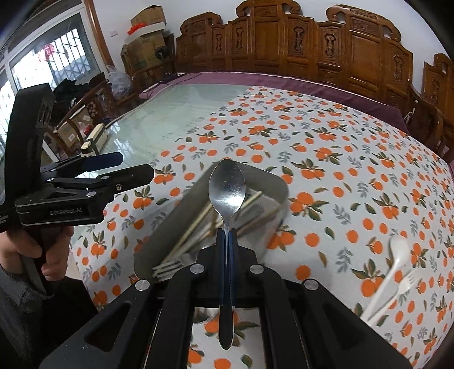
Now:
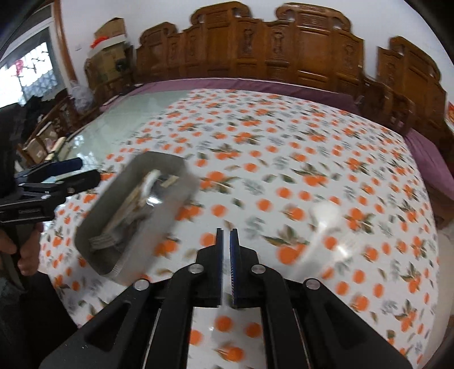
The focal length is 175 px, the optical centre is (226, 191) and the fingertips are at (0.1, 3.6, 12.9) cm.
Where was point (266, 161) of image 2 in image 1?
[350, 185]
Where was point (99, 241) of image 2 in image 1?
[165, 268]
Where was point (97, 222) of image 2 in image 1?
[163, 242]
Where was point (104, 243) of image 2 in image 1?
[169, 272]
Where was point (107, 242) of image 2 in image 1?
[173, 270]
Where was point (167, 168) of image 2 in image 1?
[253, 183]
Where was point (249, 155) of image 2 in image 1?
[334, 176]
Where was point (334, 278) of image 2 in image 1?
[395, 308]
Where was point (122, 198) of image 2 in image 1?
[194, 215]
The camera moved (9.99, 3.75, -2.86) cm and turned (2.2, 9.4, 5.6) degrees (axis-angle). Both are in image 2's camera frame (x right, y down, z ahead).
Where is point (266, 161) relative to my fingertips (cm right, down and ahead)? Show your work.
Match in image 1: (350, 185)
Lens distortion: too large to triangulate
Depth by eye: about 31.5 cm
Right of the camera: about 7.5 cm
Down from the camera: about -5.7 cm
Offset = (right, down, depth) - fingertips = (7.5, -5.7, 31.5) - (0.1, 3.6, 12.9) = (7.4, -9.3, 18.6) cm
If I closed now, would that point be between the fingertips? no
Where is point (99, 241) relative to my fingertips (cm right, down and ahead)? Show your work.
Match in image 1: (165, 268)
Lens distortion: too large to triangulate
Depth by eye: about 22.5 cm
Right of the camera: about -20.9 cm
Down from the camera: about 8.2 cm
Offset = (right, down, depth) - fingertips = (-20.9, 8.2, 22.5) - (0.1, 3.6, 12.9) = (-21.0, 4.6, 9.6) cm
If I closed now, would that point be between the fingertips? no
